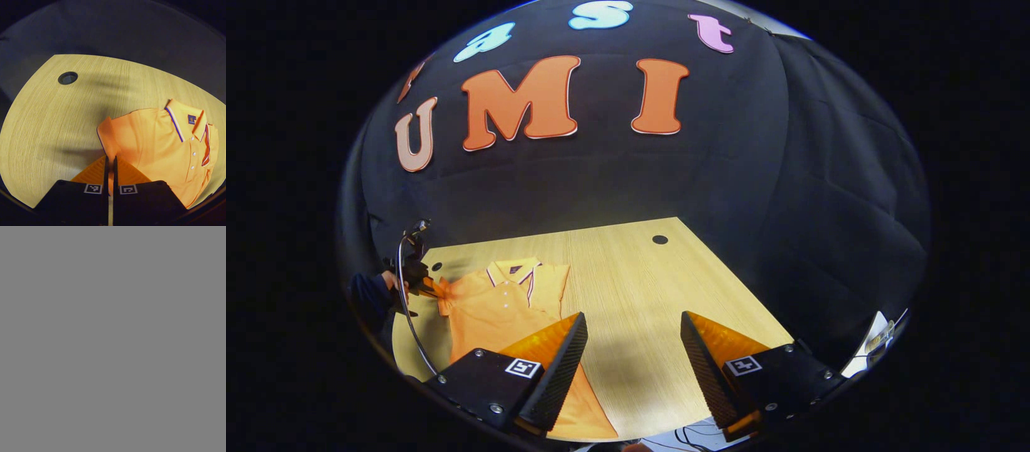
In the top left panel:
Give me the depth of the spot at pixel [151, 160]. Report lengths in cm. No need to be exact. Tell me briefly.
16 cm, roughly.
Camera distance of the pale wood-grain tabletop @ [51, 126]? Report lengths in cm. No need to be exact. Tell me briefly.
Around 19 cm.
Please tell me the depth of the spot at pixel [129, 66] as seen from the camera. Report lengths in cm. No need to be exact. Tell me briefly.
Its depth is about 32 cm.
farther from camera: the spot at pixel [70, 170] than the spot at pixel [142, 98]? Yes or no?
no
